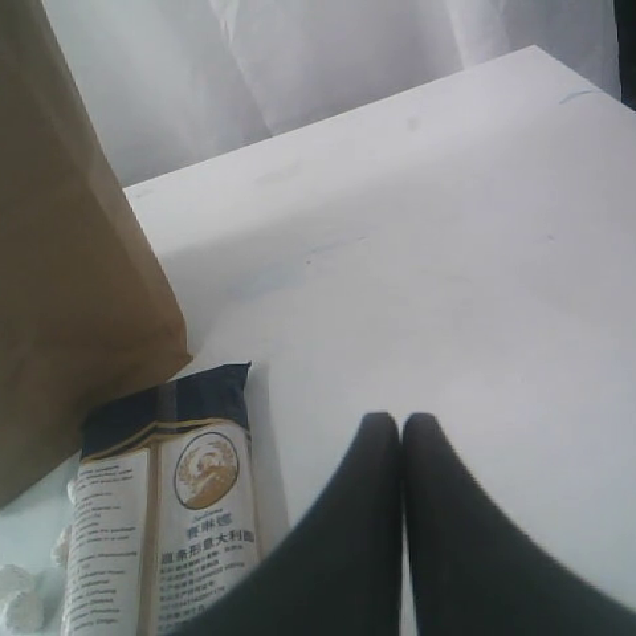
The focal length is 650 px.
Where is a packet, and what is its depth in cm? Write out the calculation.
Pixel: (163, 542)
Edge pixels: (76, 502), (254, 498)
Span in pixels = √((254 − 76)² + (502 − 498)²) = 178 px
Actual span ≈ 8.2 cm
Distance from the camera = focal length × actual span / span in pixels = 650 × 8.2 / 178 = 29.9 cm
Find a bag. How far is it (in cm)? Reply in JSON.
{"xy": [74, 325], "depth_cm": 36.4}
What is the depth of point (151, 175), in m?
0.755
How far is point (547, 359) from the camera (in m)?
0.345
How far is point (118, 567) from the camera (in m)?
0.271
